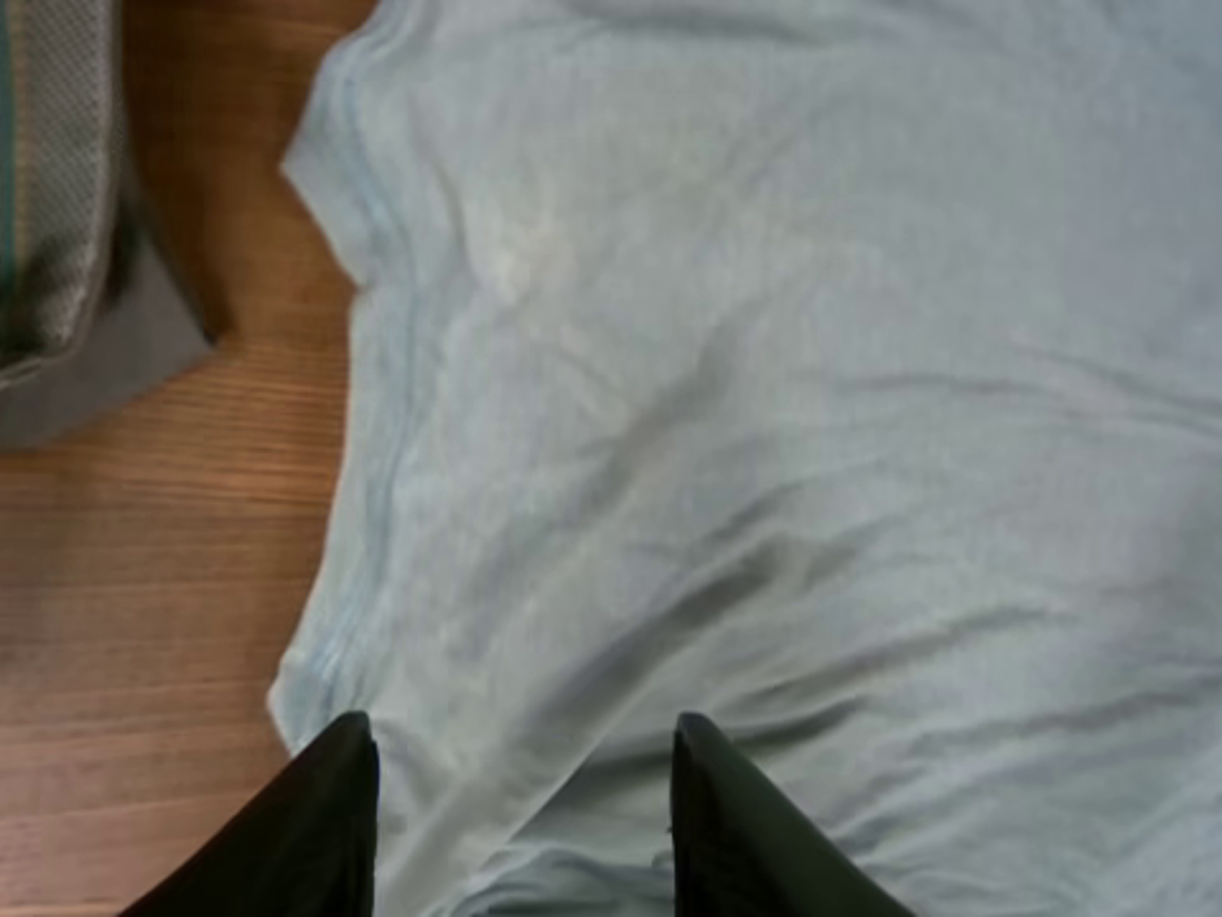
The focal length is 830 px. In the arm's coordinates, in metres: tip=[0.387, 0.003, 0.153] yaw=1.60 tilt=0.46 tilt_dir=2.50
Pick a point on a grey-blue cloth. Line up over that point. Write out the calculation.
Grey-blue cloth: at (843, 462)
Spot straight below the gripper: (368, 519)
Error right in the picture ≈ 0.171 m
Error up in the picture ≈ 0.013 m
Picture right, in the arm's axes = (cos(yaw), sin(yaw)) = (cos(1.60), sin(1.60)) = (-0.029, 1.000)
Picture up, in the arm's axes = (-sin(yaw), cos(yaw)) = (-1.000, -0.029)
Move = error right × picture right + error up × picture up = 0.171 × (-0.029, 1.000) + 0.013 × (-1.000, -0.029) = (-0.018, 0.171) m
New position = tip + move = (0.387, 0.003) + (-0.018, 0.171) = (0.369, 0.174) m
Length of the move = √((-0.018)² + 0.171²) = 0.172 m
Lined up to begin with (within 0.02 m)? 0.172 ≥ 0.02, so no
